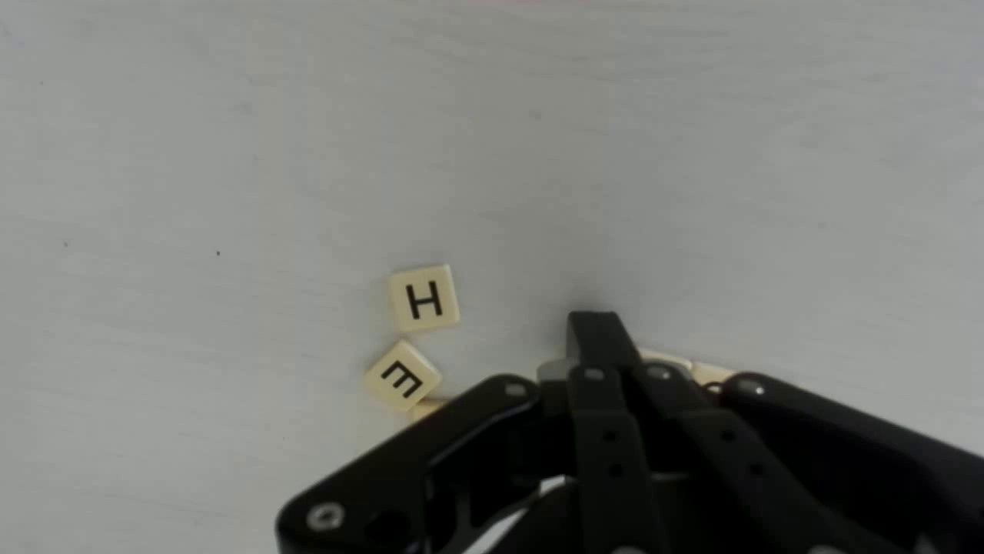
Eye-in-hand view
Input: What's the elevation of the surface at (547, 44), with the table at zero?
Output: It's 0.0cm up.
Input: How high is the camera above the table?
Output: The camera is at 16.2cm.
